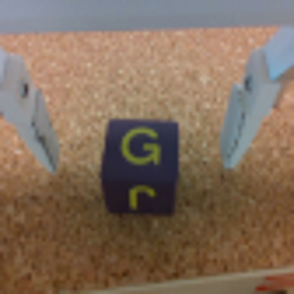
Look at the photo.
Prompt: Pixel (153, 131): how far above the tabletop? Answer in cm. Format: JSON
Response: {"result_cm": 4.5}

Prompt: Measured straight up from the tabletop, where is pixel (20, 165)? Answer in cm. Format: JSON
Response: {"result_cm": 0.0}

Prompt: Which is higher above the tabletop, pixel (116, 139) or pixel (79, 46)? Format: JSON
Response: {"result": "pixel (116, 139)"}

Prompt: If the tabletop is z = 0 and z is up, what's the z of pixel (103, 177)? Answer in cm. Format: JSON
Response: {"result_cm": 4.0}

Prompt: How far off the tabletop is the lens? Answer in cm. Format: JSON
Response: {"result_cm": 17.5}

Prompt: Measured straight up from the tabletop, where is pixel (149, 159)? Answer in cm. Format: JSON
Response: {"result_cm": 4.4}

